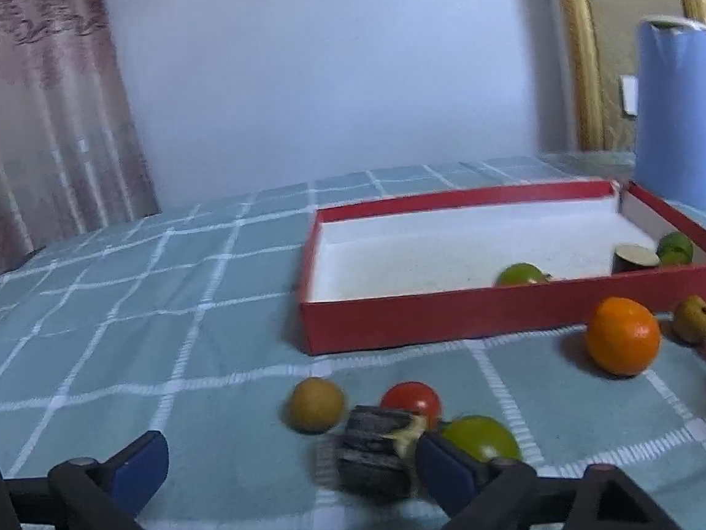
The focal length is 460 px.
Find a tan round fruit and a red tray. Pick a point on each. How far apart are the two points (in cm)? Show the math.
Tan round fruit: pixel (316, 405), depth ≈ 20.4 cm
Red tray: pixel (391, 271), depth ≈ 34.2 cm
Difference in the image plane ≈ 10.0 cm
Depth difference = 34.2 − 20.4 = 13.8 cm
Straight-line distance = √(difference in the image plane² + depth difference²) = √(10.0² + 13.8²) = 17.0 cm
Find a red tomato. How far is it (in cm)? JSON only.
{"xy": [412, 397], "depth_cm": 19.0}
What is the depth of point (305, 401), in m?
0.205
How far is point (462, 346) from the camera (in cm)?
24.7
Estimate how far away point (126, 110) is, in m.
1.213
